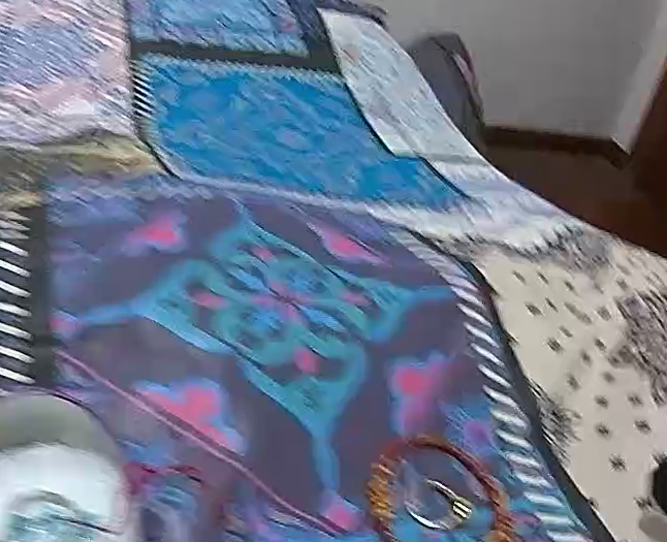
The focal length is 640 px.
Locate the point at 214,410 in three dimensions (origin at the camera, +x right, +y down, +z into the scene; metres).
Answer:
(-0.042, 0.049, 0.219)

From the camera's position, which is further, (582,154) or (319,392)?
(582,154)

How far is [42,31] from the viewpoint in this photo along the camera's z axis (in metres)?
0.575

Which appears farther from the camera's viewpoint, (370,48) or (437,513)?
(370,48)

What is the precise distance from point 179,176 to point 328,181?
157mm

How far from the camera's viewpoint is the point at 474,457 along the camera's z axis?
0.812 feet

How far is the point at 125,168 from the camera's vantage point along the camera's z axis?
36.2cm

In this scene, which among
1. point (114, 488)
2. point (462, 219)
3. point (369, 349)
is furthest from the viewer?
point (462, 219)

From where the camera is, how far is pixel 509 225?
0.448 metres

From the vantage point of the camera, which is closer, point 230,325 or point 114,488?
point 114,488

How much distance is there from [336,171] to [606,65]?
5.933 feet

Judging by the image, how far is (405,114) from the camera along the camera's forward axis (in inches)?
26.59

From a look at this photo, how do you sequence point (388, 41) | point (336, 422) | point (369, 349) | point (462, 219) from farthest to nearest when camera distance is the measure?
point (388, 41), point (462, 219), point (369, 349), point (336, 422)

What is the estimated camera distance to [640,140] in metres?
2.042

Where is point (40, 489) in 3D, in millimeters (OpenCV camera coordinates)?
(-84, 60, 160)

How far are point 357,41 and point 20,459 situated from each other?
2.196 feet

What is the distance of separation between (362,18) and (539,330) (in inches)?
23.38

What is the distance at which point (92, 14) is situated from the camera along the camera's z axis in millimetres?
609

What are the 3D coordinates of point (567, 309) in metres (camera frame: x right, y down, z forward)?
(0.126, 0.016, 0.327)

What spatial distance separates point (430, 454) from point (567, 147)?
2.106 metres

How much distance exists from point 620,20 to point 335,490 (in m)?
2.088

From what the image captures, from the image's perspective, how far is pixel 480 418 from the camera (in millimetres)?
260

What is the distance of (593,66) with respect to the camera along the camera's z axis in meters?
1.930
